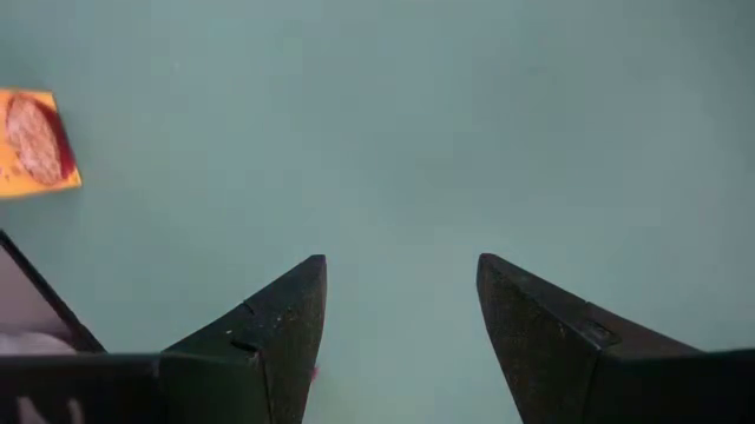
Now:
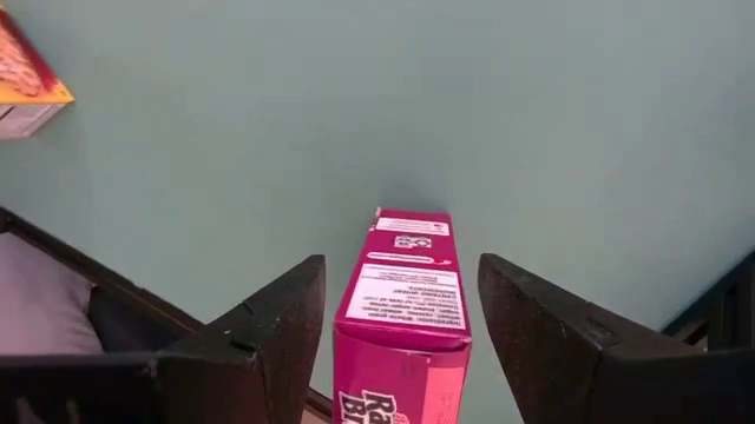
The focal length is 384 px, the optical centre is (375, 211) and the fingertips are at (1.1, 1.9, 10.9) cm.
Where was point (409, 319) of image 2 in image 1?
out of view
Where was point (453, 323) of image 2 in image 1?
out of view
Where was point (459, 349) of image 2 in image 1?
out of view
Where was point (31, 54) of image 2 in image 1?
[63, 148]
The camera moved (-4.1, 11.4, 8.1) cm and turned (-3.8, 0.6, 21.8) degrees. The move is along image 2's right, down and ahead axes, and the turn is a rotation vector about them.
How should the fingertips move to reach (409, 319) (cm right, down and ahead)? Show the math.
Same point in image 1: out of view, so can't triangulate
Estimated depth ~ 12.0 cm
Right of the camera = (x - centre x) * depth / focal length = (409 - 375) * 12.0 / 384 = 1.1 cm
Down from the camera = (y - centre y) * depth / focal length = (319 - 211) * 12.0 / 384 = 3.4 cm
Offset = (right, down, depth) - fingertips = (1.1, 3.4, 12.0) - (1.1, 1.9, 10.9) = (0.0, 1.5, 1.1) cm
Between the fingers? maybe
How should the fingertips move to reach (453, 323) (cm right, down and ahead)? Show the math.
Same point in image 1: out of view, so can't triangulate
Estimated depth ~ 11.9 cm
Right of the camera = (x - centre x) * depth / focal length = (453 - 375) * 11.9 / 384 = 2.4 cm
Down from the camera = (y - centre y) * depth / focal length = (323 - 211) * 11.9 / 384 = 3.5 cm
Offset = (right, down, depth) - fingertips = (2.4, 3.5, 11.9) - (1.1, 1.9, 10.9) = (1.3, 1.6, 1.0) cm
Between the fingers? no
